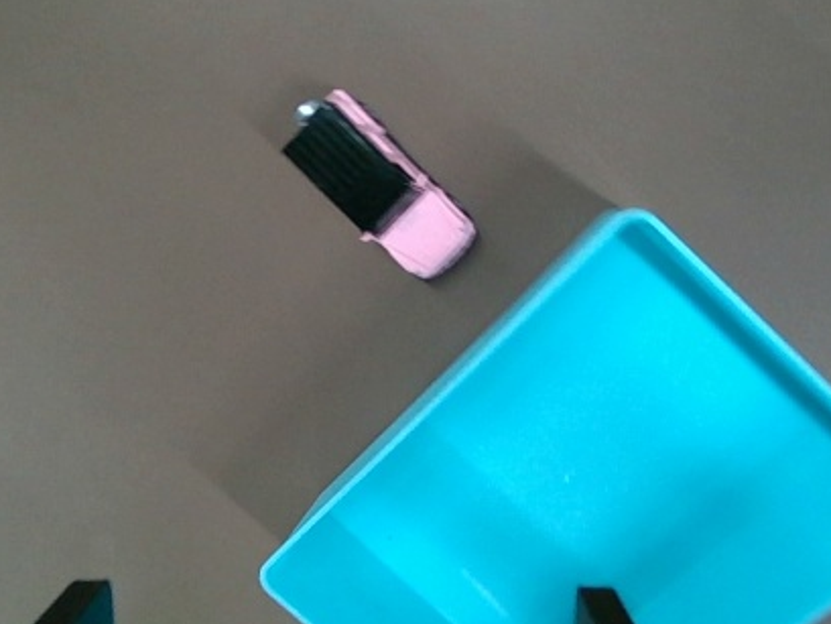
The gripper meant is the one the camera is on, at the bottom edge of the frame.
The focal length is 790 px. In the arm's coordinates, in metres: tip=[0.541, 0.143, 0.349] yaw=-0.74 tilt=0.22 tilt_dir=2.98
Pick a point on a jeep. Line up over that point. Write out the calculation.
Jeep: pixel (378, 212)
Spot straight below the gripper: (479, 291)
Gap right in the picture ~ -0.051 m
Gap up in the picture ~ 0.051 m
Picture right, in the arm's axes = (cos(yaw), sin(yaw)) = (cos(-0.74), sin(-0.74)) = (0.738, -0.674)
Picture up, in the arm's axes = (-sin(yaw), cos(yaw)) = (0.674, 0.738)
Move = gap right * picture right + gap up * picture up = -0.051 * (0.738, -0.674) + 0.051 * (0.674, 0.738) = (-0.003, 0.072) m
New position = tip + move = (0.541, 0.143) + (-0.003, 0.072) = (0.538, 0.215) m
Distance to move = sqrt((-0.003)**2 + 0.072**2) = 0.072 m
Lined up before the move (within 0.02 m)? 0.072 >= 0.02, so no
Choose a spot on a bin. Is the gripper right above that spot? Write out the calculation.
Bin: pixel (622, 498)
Spot straight below the gripper: (479, 291)
Gap right in the picture ~ 0.092 m
Gap up in the picture ~ -0.132 m
Picture right, in the arm's axes = (cos(yaw), sin(yaw)) = (cos(-0.74), sin(-0.74)) = (0.738, -0.674)
Picture up, in the arm's axes = (-sin(yaw), cos(yaw)) = (0.674, 0.738)
Move = gap right * picture right + gap up * picture up = 0.092 * (0.738, -0.674) + (-0.132) * (0.674, 0.738) = (-0.021, -0.159) m
New position = tip + move = (0.541, 0.143) + (-0.021, -0.159) = (0.520, -0.016) m
Distance to move = sqrt((-0.021)**2 + (-0.159)**2) = 0.160 m
Lined up (within 0.02 m)? 0.160 >= 0.02, so no
